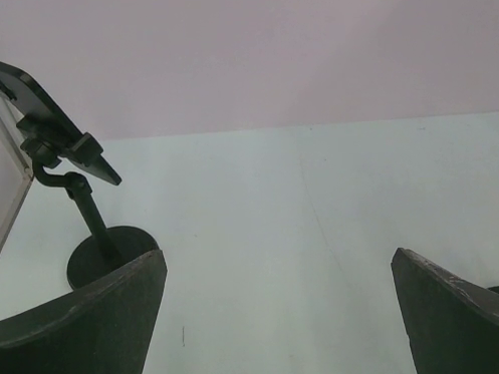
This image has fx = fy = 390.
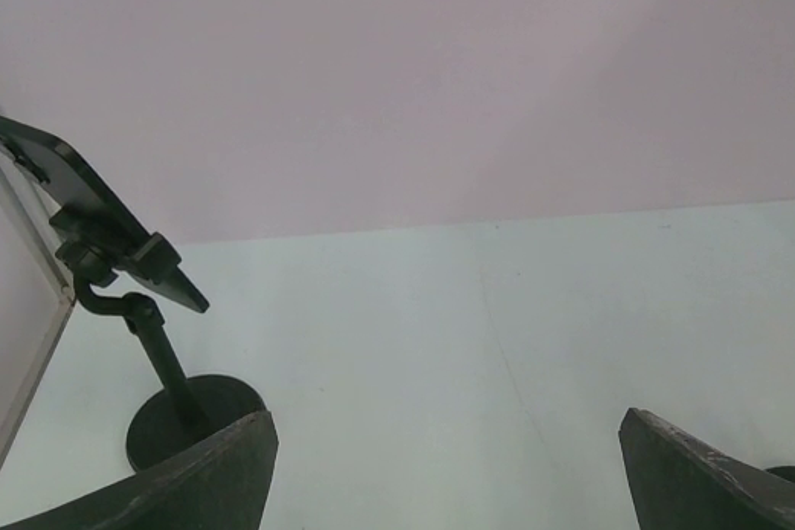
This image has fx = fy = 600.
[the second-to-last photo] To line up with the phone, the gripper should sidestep left.
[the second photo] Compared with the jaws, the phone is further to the left in the image.
